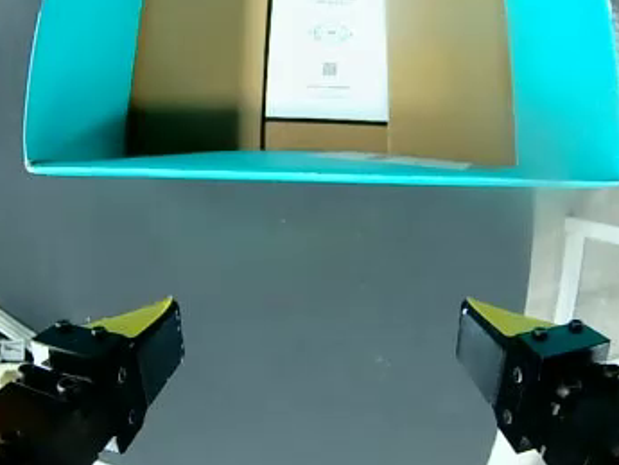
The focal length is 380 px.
depth of the paper card at <329, 42>
[cm] Roughly is fine. Spell it out.
Thirty-three centimetres
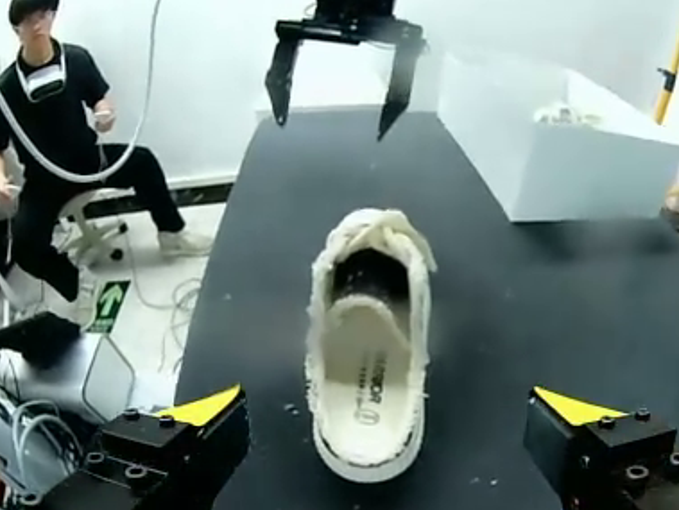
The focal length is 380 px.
depth of the shoe at <368, 342>
[cm] Roughly is fine. Spell it out.
Twenty-seven centimetres
